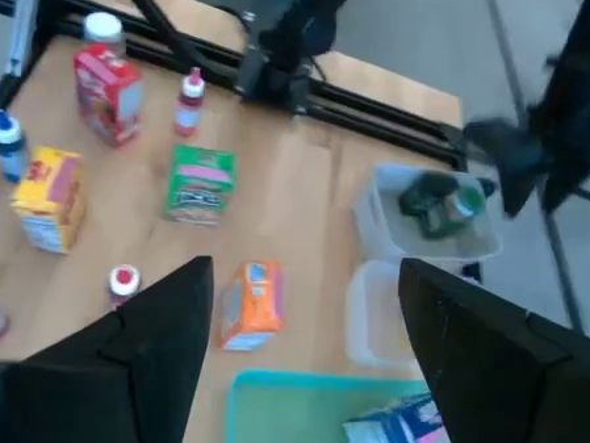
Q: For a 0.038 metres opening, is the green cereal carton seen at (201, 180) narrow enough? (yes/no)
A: No
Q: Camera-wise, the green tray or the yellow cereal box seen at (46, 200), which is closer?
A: The yellow cereal box
